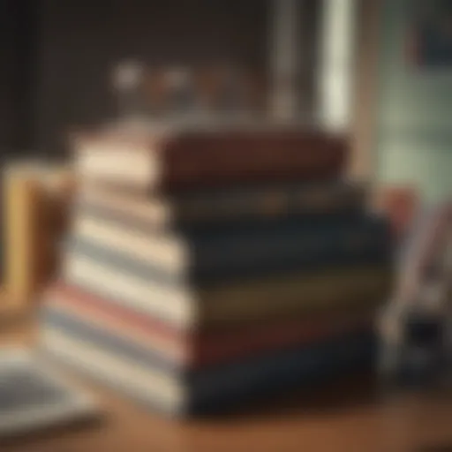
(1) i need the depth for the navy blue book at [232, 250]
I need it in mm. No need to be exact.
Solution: 1024
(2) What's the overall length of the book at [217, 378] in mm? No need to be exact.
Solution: 225
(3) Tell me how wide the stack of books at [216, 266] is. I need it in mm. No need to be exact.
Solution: 236
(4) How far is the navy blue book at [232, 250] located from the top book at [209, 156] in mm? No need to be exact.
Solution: 72
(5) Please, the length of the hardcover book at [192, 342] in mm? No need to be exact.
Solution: 226
